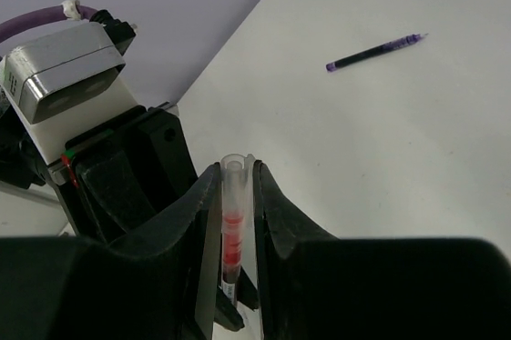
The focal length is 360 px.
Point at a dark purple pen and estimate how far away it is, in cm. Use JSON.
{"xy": [406, 41], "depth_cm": 38.2}
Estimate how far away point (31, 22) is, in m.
0.164
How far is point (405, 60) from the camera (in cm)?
37.7
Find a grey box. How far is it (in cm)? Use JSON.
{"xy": [60, 70], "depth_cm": 14.9}
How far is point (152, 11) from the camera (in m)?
0.635
